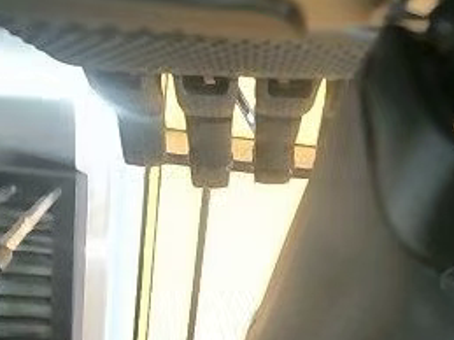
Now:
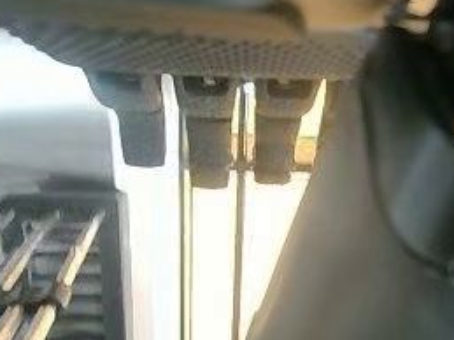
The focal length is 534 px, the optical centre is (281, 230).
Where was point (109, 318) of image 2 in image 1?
[57, 300]
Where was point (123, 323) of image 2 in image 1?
[71, 306]
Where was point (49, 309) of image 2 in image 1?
out of view
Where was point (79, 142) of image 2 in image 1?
[42, 122]
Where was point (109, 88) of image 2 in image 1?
on the gripper
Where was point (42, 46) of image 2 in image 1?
on the gripper
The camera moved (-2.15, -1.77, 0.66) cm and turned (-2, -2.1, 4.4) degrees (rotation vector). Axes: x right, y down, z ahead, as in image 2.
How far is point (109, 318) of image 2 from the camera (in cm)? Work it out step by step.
Same point in image 1: (57, 300)
Lens distortion: small
Corrected for the turn = (57, 300) rotated by (2, 2.1, -4.4) degrees = (86, 296)
Shift in x = 86 - 109 = -23 px
Pixels from centre = 86 - 281 = -195 px
Depth = (focal length * move right - pixels from centre * move ahead) / shift = (534 * (-2.15) - (-195) * 0.66) / (-23) = (-1148.1 - (-128.7)) / (-23) = -1019.4 / (-23) = 44.3 cm
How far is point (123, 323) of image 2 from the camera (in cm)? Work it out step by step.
Same point in image 1: (71, 306)
Lens distortion: small
Corrected for the turn = (71, 306) rotated by (2, 2.1, -4.4) degrees = (100, 301)
Shift in x = 100 - 123 = -23 px
Pixels from centre = 100 - 281 = -181 px
Depth = (focal length * move right - pixels from centre * move ahead) / shift = (534 * (-2.15) - (-181) * 0.66) / (-23) = (-1148.1 - (-119.46)) / (-23) = -1028.64 / (-23) = 44.7 cm
